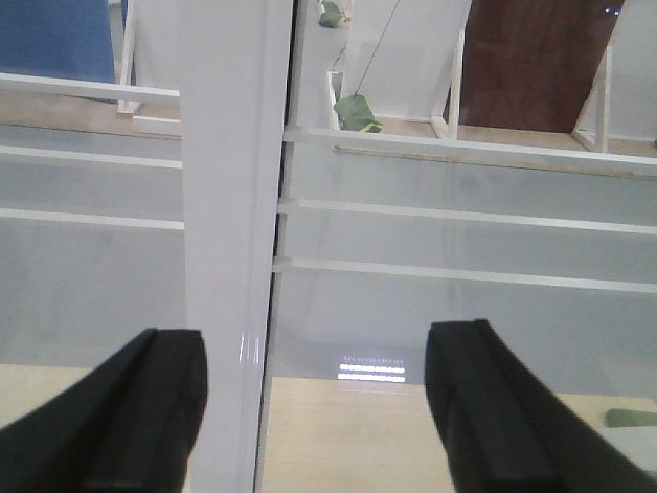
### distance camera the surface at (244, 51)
Approximately 36.0 cm.

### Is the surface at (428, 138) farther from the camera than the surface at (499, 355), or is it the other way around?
The surface at (428, 138) is the farther one.

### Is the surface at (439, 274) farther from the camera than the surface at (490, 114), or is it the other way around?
The surface at (439, 274), I'd say.

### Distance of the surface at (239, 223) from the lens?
About 43.5 cm from the camera.

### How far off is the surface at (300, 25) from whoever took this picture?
I'd estimate 37.5 cm.

